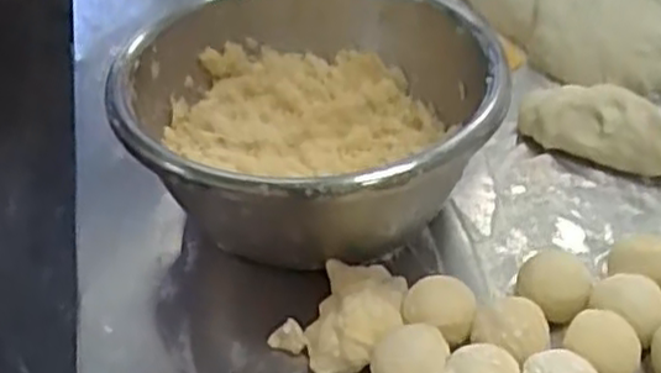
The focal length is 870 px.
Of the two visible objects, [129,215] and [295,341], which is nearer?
[295,341]

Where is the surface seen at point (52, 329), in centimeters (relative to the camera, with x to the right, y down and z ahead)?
(-55.0, 28.2, 172.7)

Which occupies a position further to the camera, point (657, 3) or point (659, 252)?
point (657, 3)

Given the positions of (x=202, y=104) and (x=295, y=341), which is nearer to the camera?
(x=295, y=341)

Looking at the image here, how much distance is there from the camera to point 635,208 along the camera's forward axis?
572mm

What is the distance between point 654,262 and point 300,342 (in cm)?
20.6

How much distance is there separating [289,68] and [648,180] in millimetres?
275

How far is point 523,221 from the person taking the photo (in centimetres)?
58.8

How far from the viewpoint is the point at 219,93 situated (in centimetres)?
65.4

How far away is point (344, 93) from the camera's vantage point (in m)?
0.642

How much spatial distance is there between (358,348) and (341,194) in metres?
0.093

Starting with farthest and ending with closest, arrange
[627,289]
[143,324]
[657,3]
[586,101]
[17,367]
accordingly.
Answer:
[17,367] → [657,3] → [586,101] → [143,324] → [627,289]

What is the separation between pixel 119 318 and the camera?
55.2 centimetres

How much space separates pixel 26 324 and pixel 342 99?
131.4 cm

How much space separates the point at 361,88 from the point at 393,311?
20.4cm

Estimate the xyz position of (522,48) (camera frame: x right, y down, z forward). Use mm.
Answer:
(154, -111, 699)

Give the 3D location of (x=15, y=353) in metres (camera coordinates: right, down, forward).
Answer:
(-0.629, 0.334, 1.744)

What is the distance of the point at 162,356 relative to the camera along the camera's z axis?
511 millimetres

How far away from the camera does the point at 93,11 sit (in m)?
0.861

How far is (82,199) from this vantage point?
653 mm

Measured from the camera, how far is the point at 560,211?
59.1 centimetres

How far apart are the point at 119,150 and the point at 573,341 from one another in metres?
0.363

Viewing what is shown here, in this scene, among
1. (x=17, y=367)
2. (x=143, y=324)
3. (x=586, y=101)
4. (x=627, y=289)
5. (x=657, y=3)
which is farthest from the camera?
(x=17, y=367)
